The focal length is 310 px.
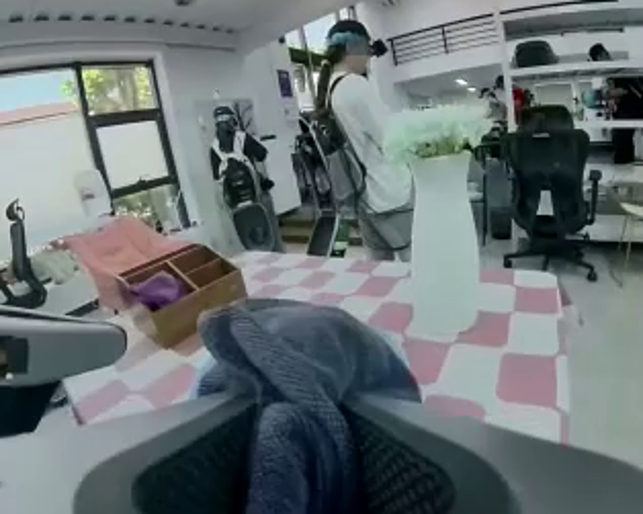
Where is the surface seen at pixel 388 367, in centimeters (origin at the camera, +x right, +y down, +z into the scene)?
(2.6, 4.3, 11.6)

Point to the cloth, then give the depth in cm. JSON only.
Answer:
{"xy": [295, 381], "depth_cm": 9.4}

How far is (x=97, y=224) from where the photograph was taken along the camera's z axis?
2393 millimetres

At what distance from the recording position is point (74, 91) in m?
2.41

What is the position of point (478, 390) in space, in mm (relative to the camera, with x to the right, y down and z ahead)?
(168, 143, 303)

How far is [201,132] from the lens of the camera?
3156mm

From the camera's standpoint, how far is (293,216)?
3932 millimetres

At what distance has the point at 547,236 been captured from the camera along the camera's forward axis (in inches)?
69.82

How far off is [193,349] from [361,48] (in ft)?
4.21

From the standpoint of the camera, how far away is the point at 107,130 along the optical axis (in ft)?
9.16

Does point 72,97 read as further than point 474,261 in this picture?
Yes

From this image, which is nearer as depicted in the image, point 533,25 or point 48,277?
point 533,25

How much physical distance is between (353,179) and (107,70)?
10.991 feet

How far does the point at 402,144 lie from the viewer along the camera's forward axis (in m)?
0.32

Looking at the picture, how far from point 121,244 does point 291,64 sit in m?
4.01

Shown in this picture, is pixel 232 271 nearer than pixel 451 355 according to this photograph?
No

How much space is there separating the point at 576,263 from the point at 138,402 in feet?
8.25

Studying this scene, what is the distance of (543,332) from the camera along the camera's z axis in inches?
14.11
